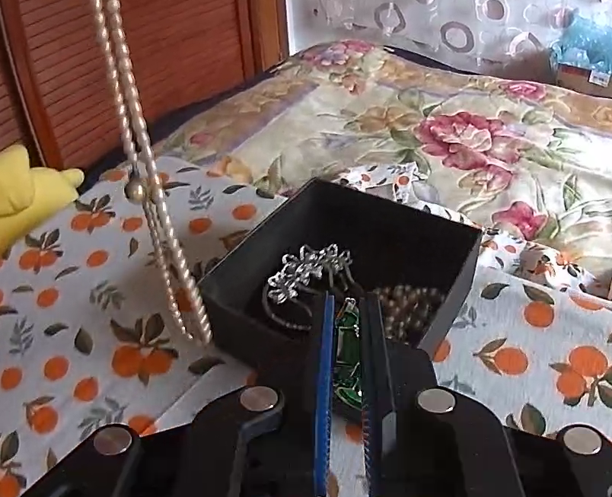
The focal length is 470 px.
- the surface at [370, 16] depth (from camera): 199.2 centimeters
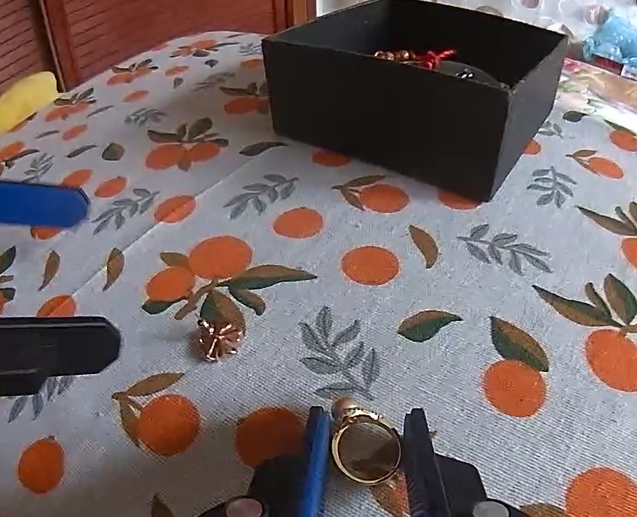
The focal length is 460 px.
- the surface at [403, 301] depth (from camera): 16.0 centimeters
